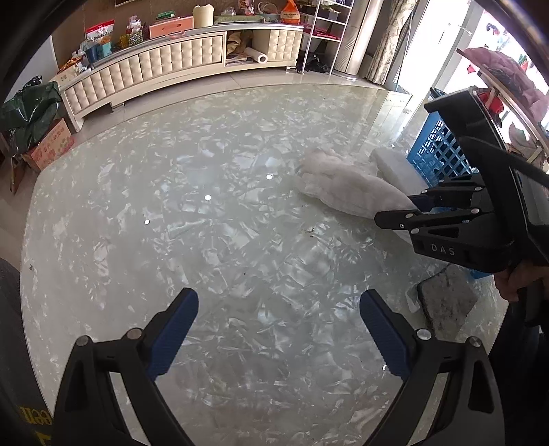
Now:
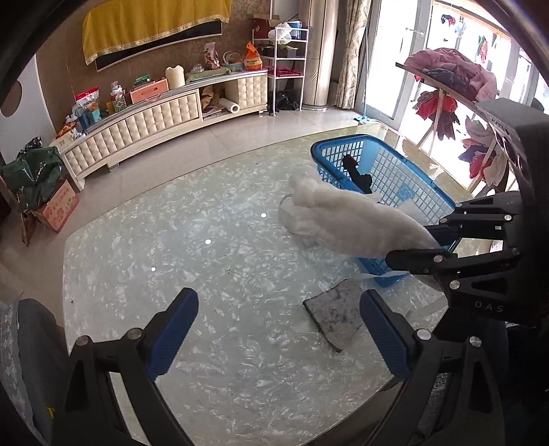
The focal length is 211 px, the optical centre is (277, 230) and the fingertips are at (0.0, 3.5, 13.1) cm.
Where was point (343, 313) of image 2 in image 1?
[451, 306]
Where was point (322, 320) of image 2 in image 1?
[434, 313]
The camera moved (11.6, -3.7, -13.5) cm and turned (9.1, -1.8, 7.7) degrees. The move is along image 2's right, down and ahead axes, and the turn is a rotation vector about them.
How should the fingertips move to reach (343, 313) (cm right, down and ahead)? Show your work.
Same point in image 1: (451, 306)
Lens distortion: too large to triangulate
Estimated depth ≈ 28.2 cm
Right of the camera ≈ 9.7 cm
Down from the camera ≈ 12.2 cm
From the fingertips = (right, down, depth) − fingertips = (9.7, 12.2, 28.2) − (0.0, 3.5, 13.1) = (9.7, 8.7, 15.1) cm
Between the fingers? no
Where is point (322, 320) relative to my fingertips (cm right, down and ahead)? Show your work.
Same point in image 1: (434, 313)
Lens distortion: too large to triangulate
Estimated depth ≈ 27.4 cm
Right of the camera ≈ 6.4 cm
Down from the camera ≈ 12.8 cm
From the fingertips = (right, down, depth) − fingertips = (6.4, 12.8, 27.4) − (0.0, 3.5, 13.1) = (6.4, 9.3, 14.3) cm
Between the fingers? no
